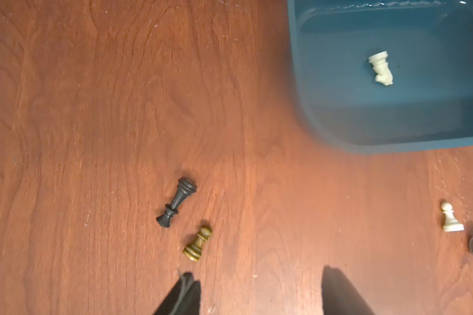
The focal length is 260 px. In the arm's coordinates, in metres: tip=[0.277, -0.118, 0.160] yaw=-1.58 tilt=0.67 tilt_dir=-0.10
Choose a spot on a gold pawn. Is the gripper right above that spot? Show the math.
Gold pawn: pixel (191, 251)
Going straight down, the gripper lands at: (253, 218)
Offset right in the image ≈ -0.052 m
Offset up in the image ≈ -0.022 m
Image right, in the arm's axes = (cos(yaw), sin(yaw)) = (cos(-1.58), sin(-1.58)) = (-0.009, -1.000)
Image up, in the arm's axes = (-sin(yaw), cos(yaw)) = (1.000, -0.009)
Move = offset right × image right + offset up × image up = -0.052 × (-0.009, -1.000) + (-0.022) × (1.000, -0.009) = (-0.022, 0.052) m
New position = tip + move = (0.277, -0.118) + (-0.022, 0.052) = (0.255, -0.066) m
Length of the move = √((-0.022)² + 0.052²) = 0.056 m
Lined up (within 0.02 m)? 0.056 ≥ 0.02, so no
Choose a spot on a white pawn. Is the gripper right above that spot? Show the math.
White pawn: pixel (451, 225)
Going straight down, the gripper lands at: (253, 218)
Offset right in the image ≈ 0.191 m
Offset up in the image ≈ -0.006 m
Image right, in the arm's axes = (cos(yaw), sin(yaw)) = (cos(-1.58), sin(-1.58)) = (-0.009, -1.000)
Image up, in the arm's axes = (-sin(yaw), cos(yaw)) = (1.000, -0.009)
Move = offset right × image right + offset up × image up = 0.191 × (-0.009, -1.000) + (-0.006) × (1.000, -0.009) = (-0.008, -0.191) m
New position = tip + move = (0.277, -0.118) + (-0.008, -0.191) = (0.269, -0.309) m
Length of the move = √((-0.008)² + (-0.191)²) = 0.191 m
Lined up (within 0.02 m)? 0.191 ≥ 0.02, so no
